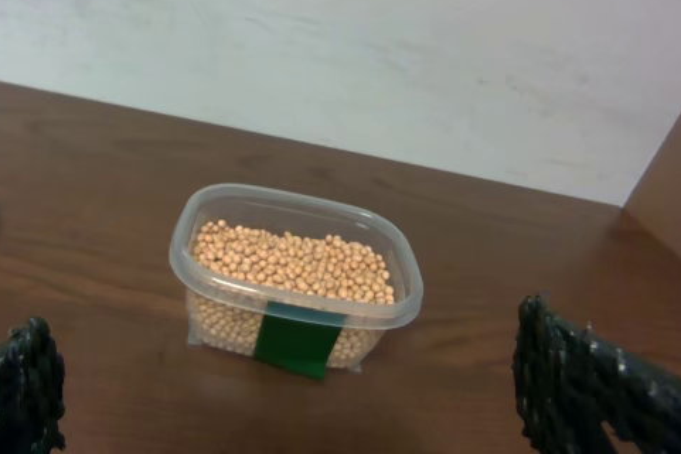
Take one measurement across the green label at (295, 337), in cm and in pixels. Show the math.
Physical size ≈ 4.4 cm
Endpoints: (260, 327), (331, 347)
Size in pixels = √((331 - 260)² + (347 - 327)²) = 74 px
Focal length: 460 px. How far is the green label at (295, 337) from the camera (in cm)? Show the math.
Depth = focal length × physical size / size in pixels = 460 × 4.4 / 74 = 27.4 cm
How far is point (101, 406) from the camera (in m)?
0.25
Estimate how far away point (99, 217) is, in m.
0.40
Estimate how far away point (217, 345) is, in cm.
29.5
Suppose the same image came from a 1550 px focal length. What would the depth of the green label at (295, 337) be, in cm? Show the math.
Depth = focal length × physical size / size in pixels = 1550 × 4.4 / 74 = 92.2 cm
